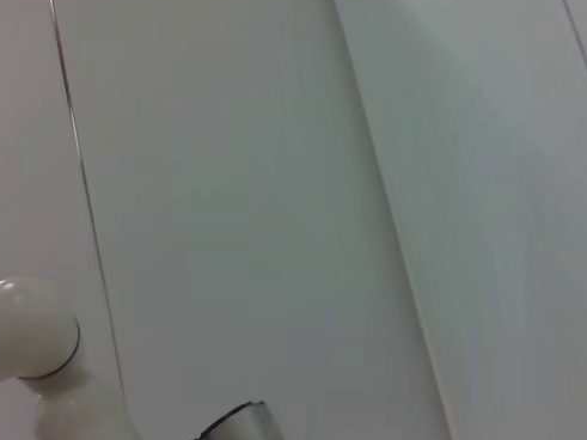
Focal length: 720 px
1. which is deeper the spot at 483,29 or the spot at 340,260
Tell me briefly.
The spot at 340,260 is further away.
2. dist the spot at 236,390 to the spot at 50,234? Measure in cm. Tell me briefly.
About 26.0 cm.
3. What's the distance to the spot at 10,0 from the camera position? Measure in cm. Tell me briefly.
That's 83.2 cm.
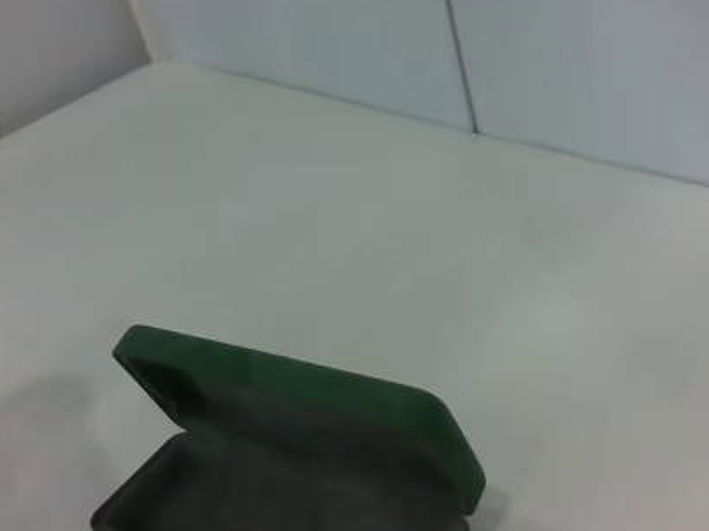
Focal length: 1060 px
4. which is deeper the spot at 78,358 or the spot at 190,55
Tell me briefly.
The spot at 190,55 is further away.
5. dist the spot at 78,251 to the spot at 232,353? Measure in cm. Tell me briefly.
About 32.7 cm.
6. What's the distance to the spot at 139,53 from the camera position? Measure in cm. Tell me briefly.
That's 102.2 cm.
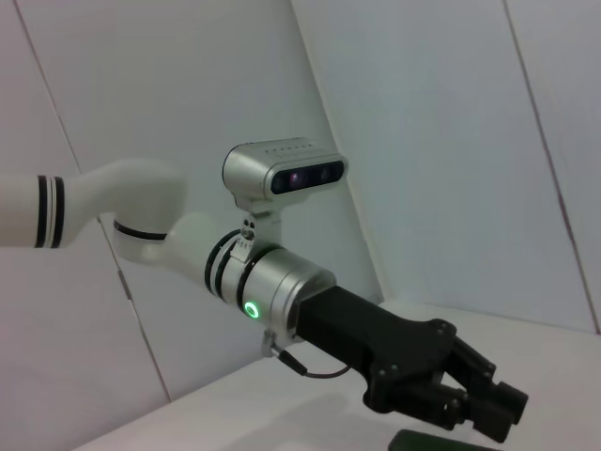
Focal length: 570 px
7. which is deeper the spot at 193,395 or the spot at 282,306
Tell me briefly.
The spot at 193,395 is further away.
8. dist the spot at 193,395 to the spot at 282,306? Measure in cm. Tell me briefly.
About 46.5 cm.
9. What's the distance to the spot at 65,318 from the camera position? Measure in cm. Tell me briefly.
That's 74.0 cm.
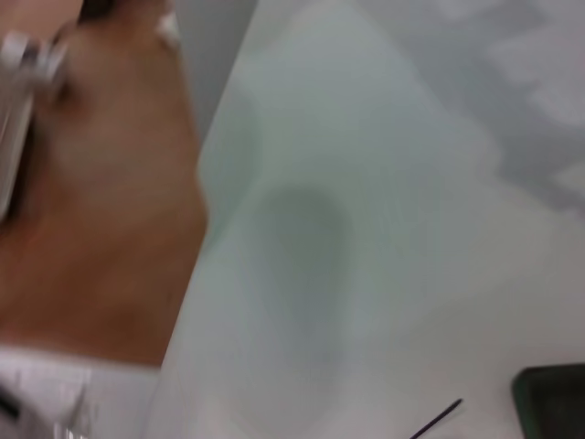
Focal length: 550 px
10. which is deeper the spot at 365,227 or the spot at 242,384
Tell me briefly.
The spot at 365,227 is further away.
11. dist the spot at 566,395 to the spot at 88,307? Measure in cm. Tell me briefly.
About 89.5 cm.
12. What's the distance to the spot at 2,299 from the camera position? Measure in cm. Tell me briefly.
That's 103.7 cm.
